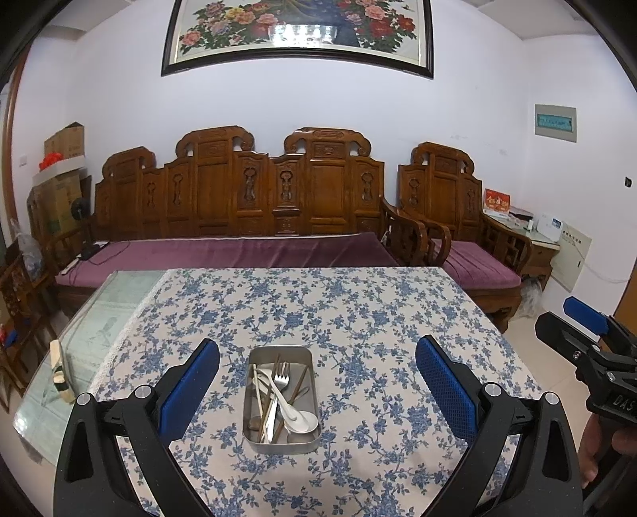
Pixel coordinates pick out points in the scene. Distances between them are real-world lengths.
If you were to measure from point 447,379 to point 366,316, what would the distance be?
0.58 meters

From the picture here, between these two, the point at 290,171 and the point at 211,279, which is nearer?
the point at 211,279

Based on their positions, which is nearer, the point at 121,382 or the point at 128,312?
the point at 121,382

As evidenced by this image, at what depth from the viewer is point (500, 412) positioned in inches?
2.07

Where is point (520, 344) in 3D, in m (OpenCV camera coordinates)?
(1.392, 0.509, 1.197)

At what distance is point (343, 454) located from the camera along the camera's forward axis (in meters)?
0.32

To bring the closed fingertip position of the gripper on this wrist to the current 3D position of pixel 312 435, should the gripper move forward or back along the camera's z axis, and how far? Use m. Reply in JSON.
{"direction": "forward", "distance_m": 0.202}

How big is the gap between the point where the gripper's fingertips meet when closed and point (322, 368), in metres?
0.40

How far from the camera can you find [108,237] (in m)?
1.32

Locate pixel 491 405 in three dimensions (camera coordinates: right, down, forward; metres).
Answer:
(0.058, 0.045, 0.057)

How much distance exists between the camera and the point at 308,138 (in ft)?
4.28

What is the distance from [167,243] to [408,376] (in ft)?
4.75

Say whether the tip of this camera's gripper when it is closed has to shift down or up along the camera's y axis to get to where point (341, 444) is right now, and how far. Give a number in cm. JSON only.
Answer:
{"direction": "down", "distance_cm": 25.8}

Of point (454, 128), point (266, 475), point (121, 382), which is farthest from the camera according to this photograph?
point (454, 128)

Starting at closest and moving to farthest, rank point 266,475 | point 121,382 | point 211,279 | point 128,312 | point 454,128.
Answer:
point 266,475
point 121,382
point 128,312
point 211,279
point 454,128

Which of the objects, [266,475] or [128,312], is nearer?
[266,475]

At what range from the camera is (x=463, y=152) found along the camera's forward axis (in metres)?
1.36

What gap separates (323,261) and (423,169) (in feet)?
3.10

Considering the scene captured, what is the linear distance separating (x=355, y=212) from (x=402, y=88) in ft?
3.01

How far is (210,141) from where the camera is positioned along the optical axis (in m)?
1.25

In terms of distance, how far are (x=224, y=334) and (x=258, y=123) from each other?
1.26 metres

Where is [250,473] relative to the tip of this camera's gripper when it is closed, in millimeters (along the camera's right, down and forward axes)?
(-106, 285, 146)

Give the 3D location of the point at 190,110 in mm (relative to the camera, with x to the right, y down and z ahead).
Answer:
(-811, -1017, 1153)

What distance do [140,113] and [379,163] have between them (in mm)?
1686

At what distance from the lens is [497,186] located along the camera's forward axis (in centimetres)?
144.9

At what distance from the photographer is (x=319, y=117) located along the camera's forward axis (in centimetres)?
126.8

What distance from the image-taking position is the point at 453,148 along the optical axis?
1.36 m
